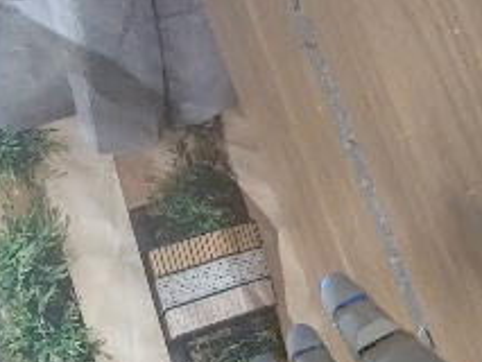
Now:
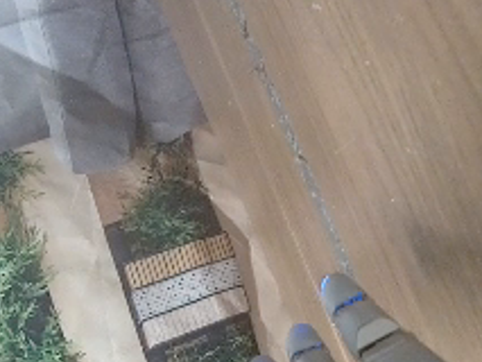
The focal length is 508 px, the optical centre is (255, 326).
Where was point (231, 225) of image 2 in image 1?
[260, 213]
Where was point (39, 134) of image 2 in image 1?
[65, 111]
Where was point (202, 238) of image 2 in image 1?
[229, 226]
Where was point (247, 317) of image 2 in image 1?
[274, 310]
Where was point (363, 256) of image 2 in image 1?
[413, 250]
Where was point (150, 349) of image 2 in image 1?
[172, 339]
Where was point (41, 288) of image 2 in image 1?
[62, 272]
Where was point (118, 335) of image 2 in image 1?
[140, 324]
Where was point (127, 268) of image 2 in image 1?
[152, 254]
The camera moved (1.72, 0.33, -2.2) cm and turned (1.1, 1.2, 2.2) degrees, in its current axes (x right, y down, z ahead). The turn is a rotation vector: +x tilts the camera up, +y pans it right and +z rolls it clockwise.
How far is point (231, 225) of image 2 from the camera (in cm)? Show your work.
Same point in image 1: (260, 213)
Lens distortion: small, but non-square pixels can throw off triangulation
Depth by eye ~ 57.2 cm
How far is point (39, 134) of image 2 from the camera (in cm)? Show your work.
Same point in image 1: (65, 111)
Lens distortion: small, but non-square pixels can throw off triangulation
Depth by eye ~ 55.4 cm
